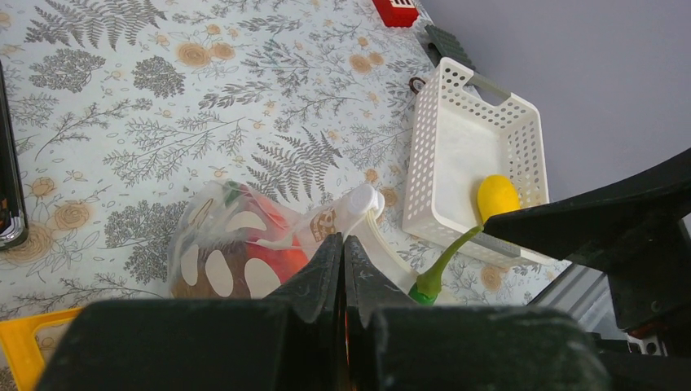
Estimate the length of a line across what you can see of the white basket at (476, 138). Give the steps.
Actual size ~ 22.1 cm
Edge pixels: (411, 148), (544, 163)
Size in pixels = sqrt((544 - 411)**2 + (163 - 148)**2) = 134 px
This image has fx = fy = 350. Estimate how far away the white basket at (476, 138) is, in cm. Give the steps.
Distance from the camera = focal length * actual size / size in pixels = 350 * 22.1 / 134 = 57.7 cm
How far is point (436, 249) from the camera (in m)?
0.509
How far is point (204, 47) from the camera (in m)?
0.475
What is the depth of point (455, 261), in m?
0.515
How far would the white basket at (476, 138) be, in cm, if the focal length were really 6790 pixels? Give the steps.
Distance from the camera = focal length * actual size / size in pixels = 6790 * 22.1 / 134 = 1119.8 cm
